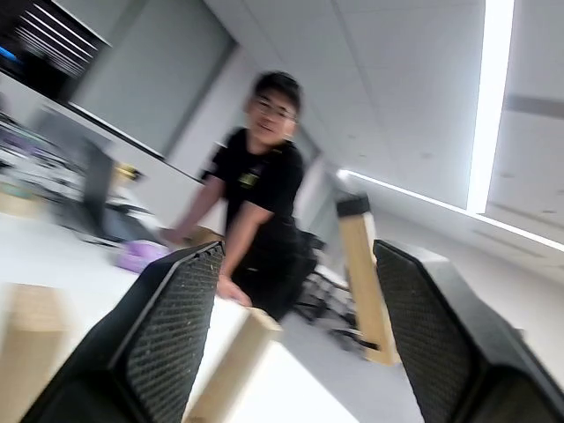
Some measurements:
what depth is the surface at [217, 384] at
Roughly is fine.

Approx. 25 cm

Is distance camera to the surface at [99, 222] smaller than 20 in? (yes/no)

No

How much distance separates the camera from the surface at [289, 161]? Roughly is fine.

Approx. 100 cm

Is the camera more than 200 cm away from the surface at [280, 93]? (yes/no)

No

